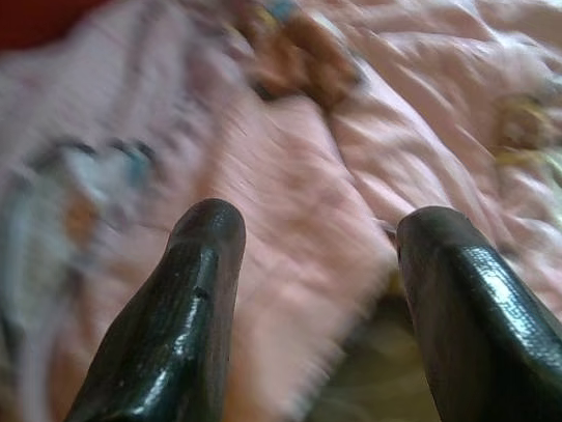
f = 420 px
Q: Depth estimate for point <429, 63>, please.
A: 16.1 in.
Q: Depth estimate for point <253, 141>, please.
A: 12.1 in.
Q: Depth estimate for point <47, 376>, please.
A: 10.2 in.
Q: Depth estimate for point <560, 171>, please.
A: 15.6 in.
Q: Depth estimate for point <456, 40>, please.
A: 16.3 in.
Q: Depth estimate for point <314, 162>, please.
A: 11.2 in.
